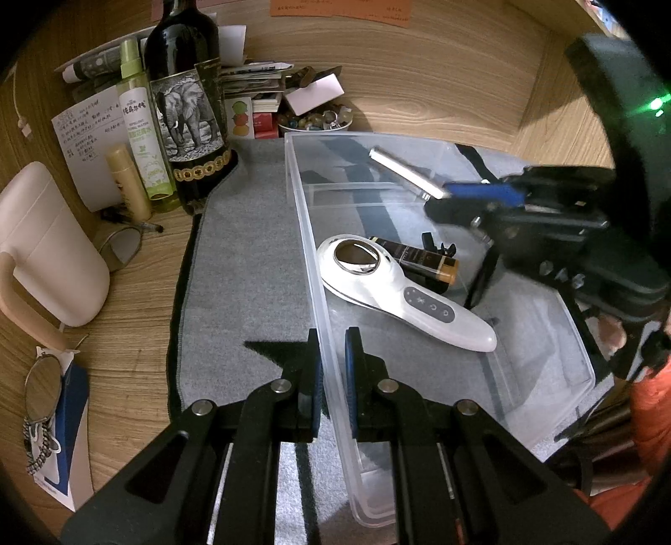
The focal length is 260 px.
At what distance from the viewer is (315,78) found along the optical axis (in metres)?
0.267

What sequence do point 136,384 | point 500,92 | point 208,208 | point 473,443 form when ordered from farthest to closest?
1. point 500,92
2. point 208,208
3. point 136,384
4. point 473,443

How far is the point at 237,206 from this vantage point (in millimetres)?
241

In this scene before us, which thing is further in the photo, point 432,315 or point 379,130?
point 379,130

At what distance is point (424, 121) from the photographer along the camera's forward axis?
1.326 feet

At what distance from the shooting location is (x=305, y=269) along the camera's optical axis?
0.208 meters

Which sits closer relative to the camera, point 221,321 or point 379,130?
point 221,321

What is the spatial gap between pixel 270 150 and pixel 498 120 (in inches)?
18.95

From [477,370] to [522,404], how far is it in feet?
0.183

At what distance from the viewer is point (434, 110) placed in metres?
0.386

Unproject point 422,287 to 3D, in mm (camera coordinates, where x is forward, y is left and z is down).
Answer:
(179, -62, 12)

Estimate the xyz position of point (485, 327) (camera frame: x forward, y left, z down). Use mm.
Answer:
(168, -112, 42)

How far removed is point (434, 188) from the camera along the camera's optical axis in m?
0.148

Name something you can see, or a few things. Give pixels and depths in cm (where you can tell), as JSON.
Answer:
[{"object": "cream mug", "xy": [46, 252]}, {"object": "grey mat", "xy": [248, 252], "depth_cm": 21.5}, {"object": "clear plastic bin", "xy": [302, 201]}, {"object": "small black clip", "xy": [438, 247]}, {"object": "gold cap", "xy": [448, 270], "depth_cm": 18.0}, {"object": "cylinder", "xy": [403, 172]}]

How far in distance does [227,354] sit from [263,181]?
0.609ft

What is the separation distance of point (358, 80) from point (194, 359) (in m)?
0.428

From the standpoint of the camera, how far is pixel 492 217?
106 mm

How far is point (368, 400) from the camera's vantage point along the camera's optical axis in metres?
0.074
